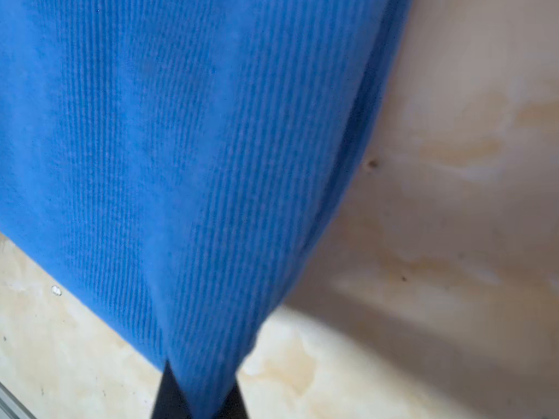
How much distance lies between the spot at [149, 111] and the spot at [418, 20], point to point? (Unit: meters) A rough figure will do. approx. 0.07 m
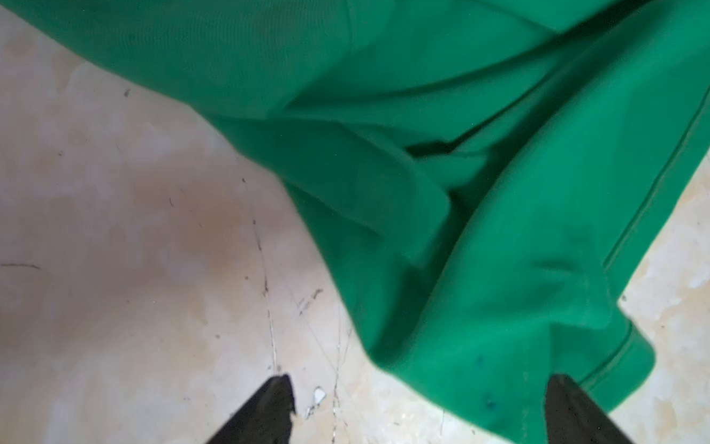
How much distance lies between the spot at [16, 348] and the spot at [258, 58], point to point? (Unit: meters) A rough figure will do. approx. 0.17 m
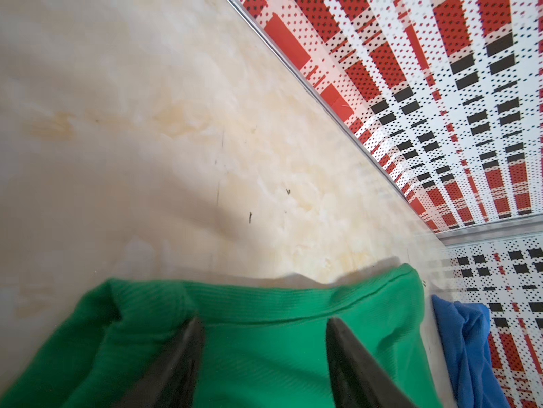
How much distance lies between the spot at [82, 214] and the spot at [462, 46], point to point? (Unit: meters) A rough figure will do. approx. 0.40 m
